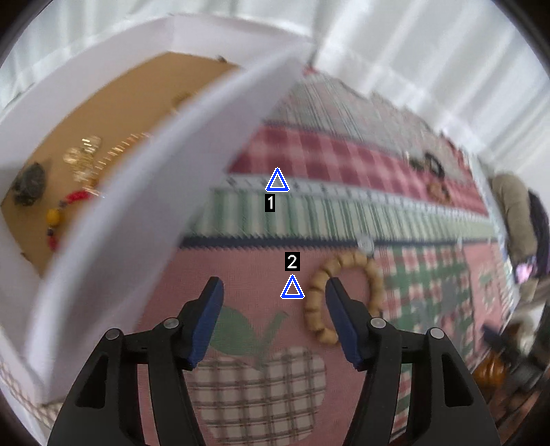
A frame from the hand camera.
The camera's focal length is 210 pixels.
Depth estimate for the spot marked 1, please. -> around 21.7 centimetres
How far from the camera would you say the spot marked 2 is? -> around 17.4 centimetres
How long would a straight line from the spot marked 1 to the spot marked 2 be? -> around 10.9 centimetres
